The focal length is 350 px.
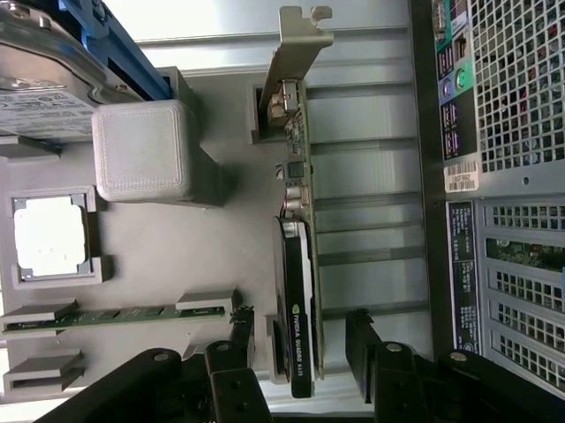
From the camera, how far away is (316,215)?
0.25 metres

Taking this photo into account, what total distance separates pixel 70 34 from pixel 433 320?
0.25m

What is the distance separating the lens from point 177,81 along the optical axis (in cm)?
19.8

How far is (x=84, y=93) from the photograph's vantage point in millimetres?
143

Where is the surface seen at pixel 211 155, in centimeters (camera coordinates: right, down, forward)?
(-4.8, -4.2, 23.9)

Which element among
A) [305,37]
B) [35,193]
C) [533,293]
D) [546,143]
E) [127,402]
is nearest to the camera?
[127,402]

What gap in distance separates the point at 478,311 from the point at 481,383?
17.2cm

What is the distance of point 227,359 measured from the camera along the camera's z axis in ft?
0.32

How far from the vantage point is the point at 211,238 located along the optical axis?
240mm

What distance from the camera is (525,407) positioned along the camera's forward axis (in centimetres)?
7.6

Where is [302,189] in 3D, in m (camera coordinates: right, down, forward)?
(0.010, -0.013, 0.164)

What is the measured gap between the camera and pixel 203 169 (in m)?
0.13

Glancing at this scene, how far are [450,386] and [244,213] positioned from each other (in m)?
0.17

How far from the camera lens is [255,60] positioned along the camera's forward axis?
0.24 metres

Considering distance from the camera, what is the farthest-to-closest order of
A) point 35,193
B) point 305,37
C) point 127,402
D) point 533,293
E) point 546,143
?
point 35,193, point 533,293, point 546,143, point 305,37, point 127,402

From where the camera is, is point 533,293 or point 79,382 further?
point 79,382

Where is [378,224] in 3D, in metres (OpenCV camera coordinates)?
(0.069, 0.006, 0.248)

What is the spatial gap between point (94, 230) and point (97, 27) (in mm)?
154

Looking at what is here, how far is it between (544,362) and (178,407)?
0.636ft

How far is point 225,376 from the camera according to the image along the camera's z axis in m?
0.09

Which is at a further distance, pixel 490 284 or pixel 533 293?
pixel 490 284

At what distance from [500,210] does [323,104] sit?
13.3 centimetres

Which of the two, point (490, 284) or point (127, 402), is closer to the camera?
point (127, 402)
